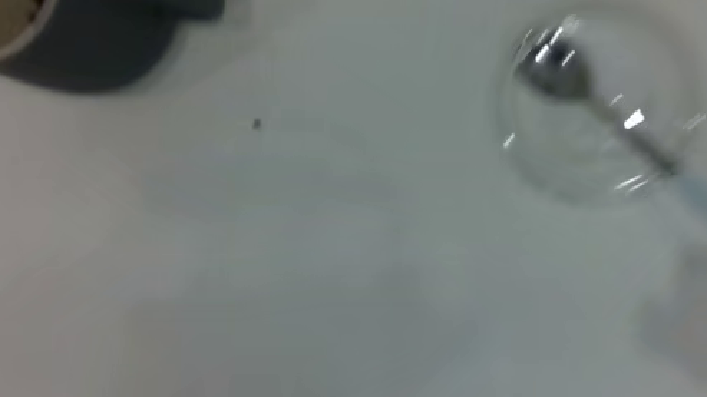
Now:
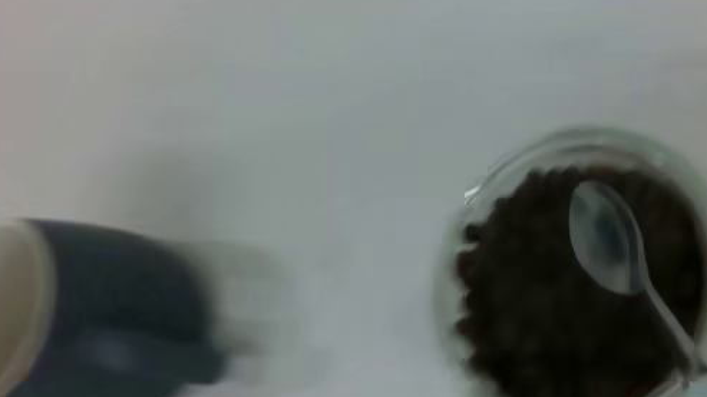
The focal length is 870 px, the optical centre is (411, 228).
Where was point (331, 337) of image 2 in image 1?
out of view
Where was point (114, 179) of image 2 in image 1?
out of view
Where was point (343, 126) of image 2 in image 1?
out of view
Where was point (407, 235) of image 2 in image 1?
out of view
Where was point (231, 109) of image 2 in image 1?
out of view
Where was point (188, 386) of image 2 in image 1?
[170, 47]
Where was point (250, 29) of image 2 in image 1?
out of view
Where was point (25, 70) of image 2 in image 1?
out of view
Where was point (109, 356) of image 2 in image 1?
out of view
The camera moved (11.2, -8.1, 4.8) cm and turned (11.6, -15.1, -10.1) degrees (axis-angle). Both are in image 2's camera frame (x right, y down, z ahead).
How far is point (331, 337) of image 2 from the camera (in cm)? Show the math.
Same point in image 1: out of view, so can't triangulate
Estimated depth ≈ 37.1 cm
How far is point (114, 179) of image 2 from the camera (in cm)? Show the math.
Same point in image 1: out of view, so can't triangulate
Estimated depth ≈ 47.3 cm
